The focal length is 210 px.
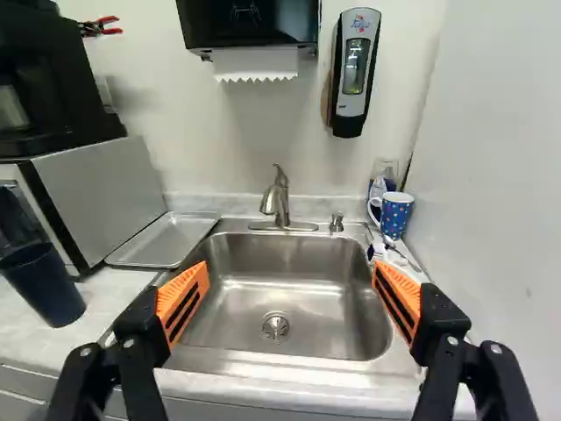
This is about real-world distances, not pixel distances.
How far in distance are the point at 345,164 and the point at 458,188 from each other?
38.0 centimetres

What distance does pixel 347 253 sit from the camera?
0.72 m

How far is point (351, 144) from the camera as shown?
737mm

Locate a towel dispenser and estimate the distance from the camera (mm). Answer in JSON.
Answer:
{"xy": [249, 25], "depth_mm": 421}

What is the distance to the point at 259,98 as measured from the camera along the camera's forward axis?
0.69 meters

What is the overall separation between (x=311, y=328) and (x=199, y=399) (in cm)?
38.2

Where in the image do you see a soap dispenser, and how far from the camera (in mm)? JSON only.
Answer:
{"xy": [354, 70], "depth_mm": 548}

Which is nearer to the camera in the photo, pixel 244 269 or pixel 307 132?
pixel 307 132

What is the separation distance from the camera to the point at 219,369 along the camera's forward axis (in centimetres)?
36.7

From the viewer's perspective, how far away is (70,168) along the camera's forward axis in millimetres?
488

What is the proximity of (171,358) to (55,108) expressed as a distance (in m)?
0.64

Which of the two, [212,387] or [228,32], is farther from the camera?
[228,32]

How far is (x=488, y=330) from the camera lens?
0.35 metres

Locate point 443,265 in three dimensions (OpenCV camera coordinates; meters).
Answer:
(0.367, 0.108, 0.492)

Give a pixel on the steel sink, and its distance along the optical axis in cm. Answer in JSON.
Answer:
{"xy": [224, 303], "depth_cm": 73.9}

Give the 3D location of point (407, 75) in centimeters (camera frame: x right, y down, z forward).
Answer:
(35.7, -43.1, 61.9)

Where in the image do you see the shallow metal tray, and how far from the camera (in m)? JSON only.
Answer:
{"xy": [167, 240], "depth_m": 0.717}

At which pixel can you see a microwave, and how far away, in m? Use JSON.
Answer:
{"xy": [102, 197], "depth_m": 0.575}

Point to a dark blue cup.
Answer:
(45, 285)

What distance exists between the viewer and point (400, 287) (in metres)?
0.14

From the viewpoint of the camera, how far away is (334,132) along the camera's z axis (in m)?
0.64

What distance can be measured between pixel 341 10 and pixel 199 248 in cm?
79.4

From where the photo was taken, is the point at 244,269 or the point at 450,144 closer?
the point at 450,144
